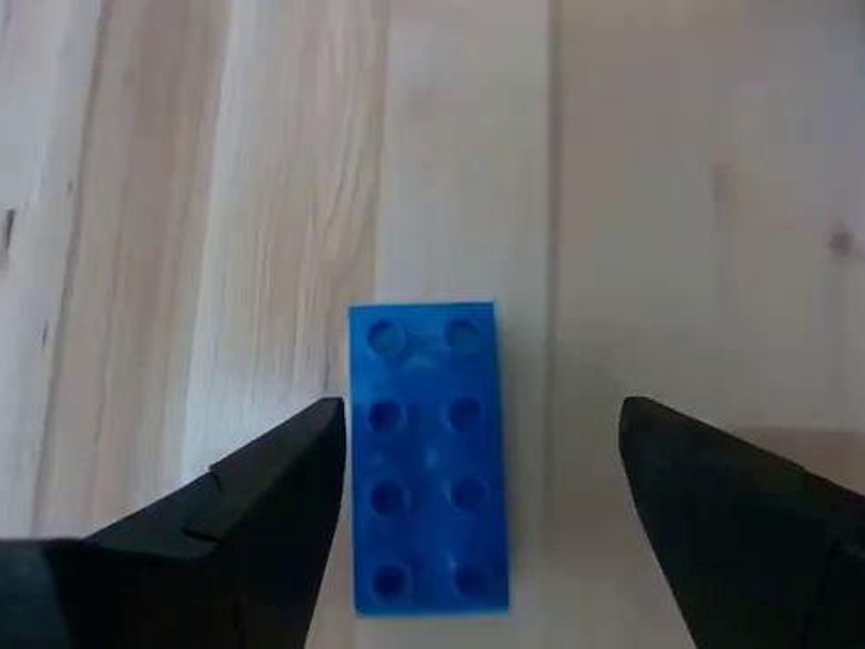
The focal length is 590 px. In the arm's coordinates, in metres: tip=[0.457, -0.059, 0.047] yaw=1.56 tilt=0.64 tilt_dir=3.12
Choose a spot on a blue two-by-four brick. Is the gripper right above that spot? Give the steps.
Blue two-by-four brick: pixel (426, 460)
Where the gripper would land: (475, 438)
Error right in the image ~ -0.010 m
Error up in the image ~ -0.004 m
Image right, in the arm's axes = (cos(yaw), sin(yaw)) = (cos(1.56), sin(1.56)) = (0.011, 1.000)
Image up, in the arm's axes = (-sin(yaw), cos(yaw)) = (-1.000, 0.011)
Move = error right * image right + error up * image up = -0.010 * (0.011, 1.000) + (-0.004) * (-1.000, 0.011) = (0.004, -0.010) m
New position = tip + move = (0.457, -0.059) + (0.004, -0.010) = (0.461, -0.069) m
Length of the move = sqrt(0.004**2 + (-0.010)**2) = 0.011 m
Lined up (within 0.02 m)? 0.011 < 0.02, so yes
